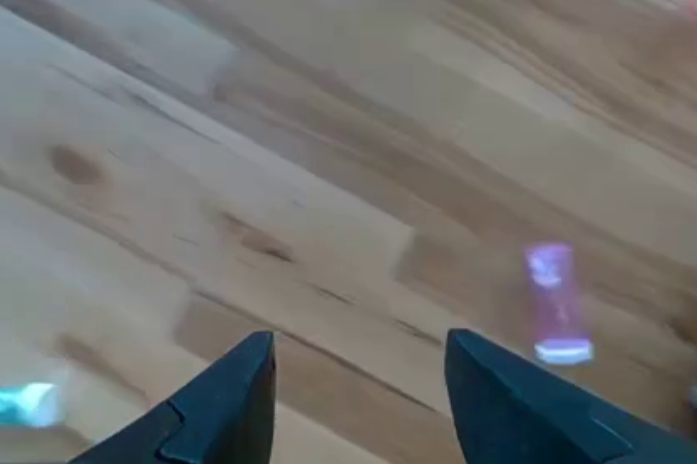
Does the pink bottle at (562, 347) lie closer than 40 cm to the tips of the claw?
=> yes
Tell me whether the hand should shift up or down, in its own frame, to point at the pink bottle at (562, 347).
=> down
